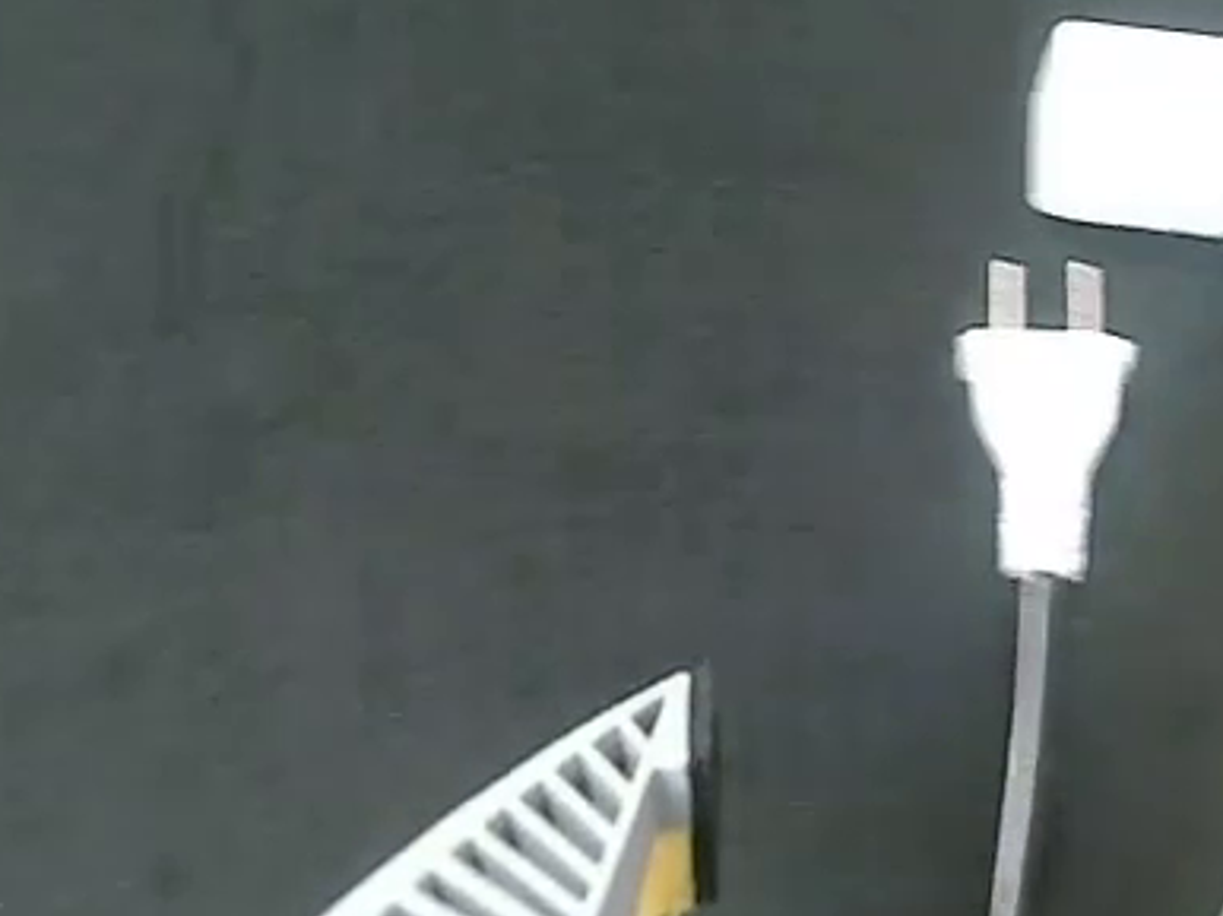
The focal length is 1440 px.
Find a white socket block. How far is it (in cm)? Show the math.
Pixel: (1196, 125)
Opposite edges: (1198, 235), (1221, 37)
Apparent size = √((1221 − 1198)² + (235 − 37)²) = 199 px
Actual size ≈ 3.4 cm
Distance = focal length × actual size / apparent size = 1440 × 3.4 / 199 = 24.6 cm
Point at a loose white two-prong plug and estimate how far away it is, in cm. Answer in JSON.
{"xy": [1043, 410], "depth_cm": 22.3}
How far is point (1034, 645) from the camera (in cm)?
21.2
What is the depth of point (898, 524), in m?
0.221
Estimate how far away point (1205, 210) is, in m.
0.244
